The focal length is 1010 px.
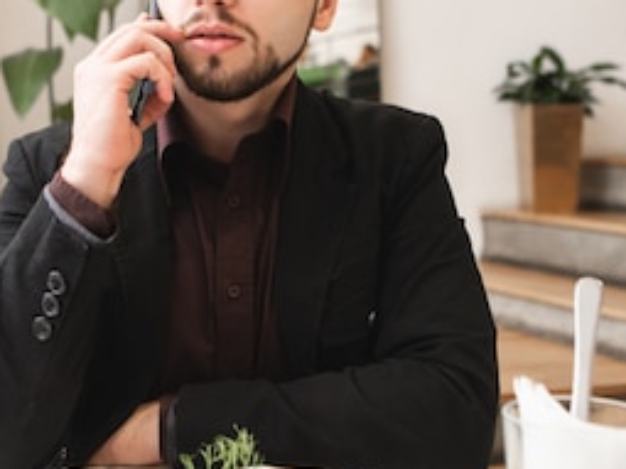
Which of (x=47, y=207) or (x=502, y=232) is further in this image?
(x=502, y=232)

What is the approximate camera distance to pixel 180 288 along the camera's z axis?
1.37 m

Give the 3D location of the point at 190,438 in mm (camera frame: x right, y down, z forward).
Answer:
(-134, 218, 1112)

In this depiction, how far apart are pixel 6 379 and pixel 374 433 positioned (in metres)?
0.40

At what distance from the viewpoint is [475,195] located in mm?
4157

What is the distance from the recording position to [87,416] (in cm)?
125

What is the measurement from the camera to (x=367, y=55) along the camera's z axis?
3866mm

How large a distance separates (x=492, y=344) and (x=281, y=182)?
364mm

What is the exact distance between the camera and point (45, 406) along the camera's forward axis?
1.07 meters

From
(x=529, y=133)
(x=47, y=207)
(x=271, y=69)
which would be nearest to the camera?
(x=47, y=207)

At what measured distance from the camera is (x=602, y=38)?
13.9 feet

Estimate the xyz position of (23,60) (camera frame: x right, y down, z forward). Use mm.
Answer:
(-812, -486, 2743)

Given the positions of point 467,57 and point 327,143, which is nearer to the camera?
point 327,143

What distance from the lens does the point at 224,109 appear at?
1.39 meters

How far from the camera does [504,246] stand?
13.4 feet

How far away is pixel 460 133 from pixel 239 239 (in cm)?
282

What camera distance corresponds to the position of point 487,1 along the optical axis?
160 inches

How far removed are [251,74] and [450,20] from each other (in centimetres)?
286

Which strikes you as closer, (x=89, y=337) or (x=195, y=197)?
(x=89, y=337)

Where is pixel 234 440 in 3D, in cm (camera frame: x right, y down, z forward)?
(-9, 22, 113)

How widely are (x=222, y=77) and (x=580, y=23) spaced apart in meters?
3.22

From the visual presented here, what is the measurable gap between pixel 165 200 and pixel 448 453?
0.47m

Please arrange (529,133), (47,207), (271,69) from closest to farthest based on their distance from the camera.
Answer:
1. (47,207)
2. (271,69)
3. (529,133)
